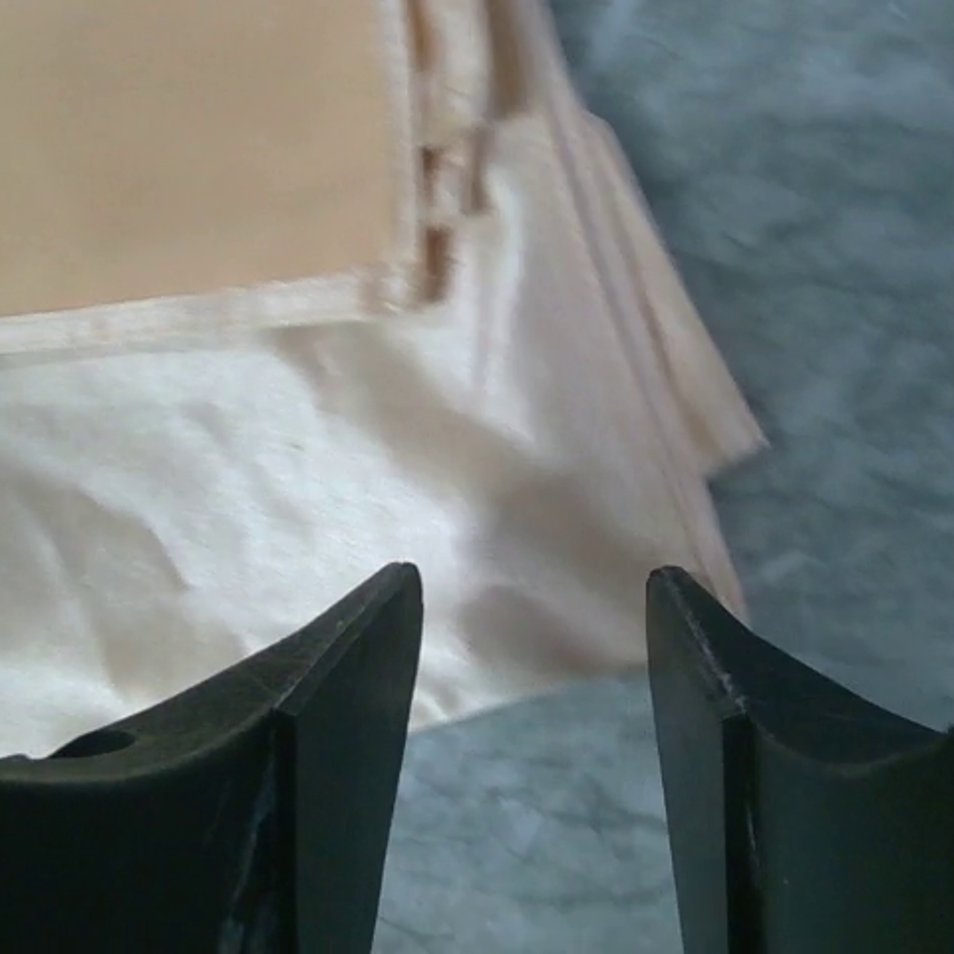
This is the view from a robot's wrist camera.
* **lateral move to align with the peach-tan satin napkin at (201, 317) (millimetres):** left 69
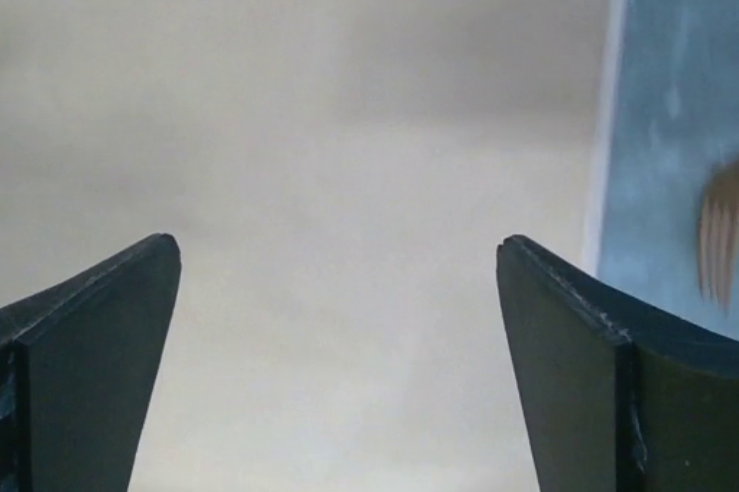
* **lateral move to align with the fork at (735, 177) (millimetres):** right 155
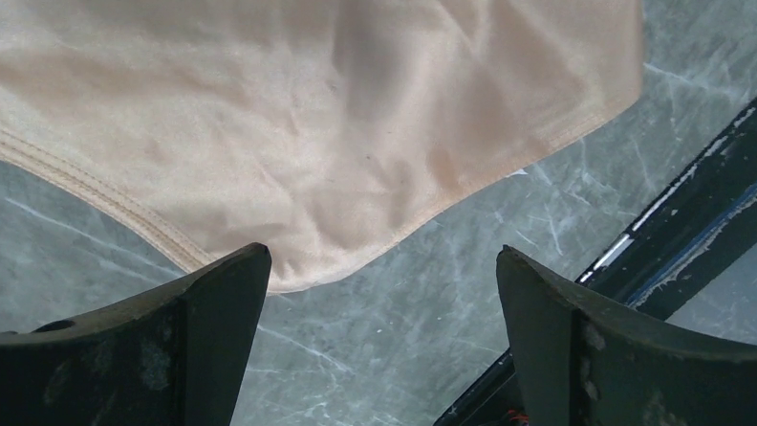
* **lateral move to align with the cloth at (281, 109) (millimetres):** left 49
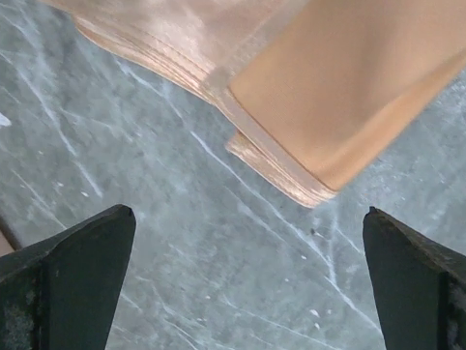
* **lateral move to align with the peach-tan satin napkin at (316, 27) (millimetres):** right 27
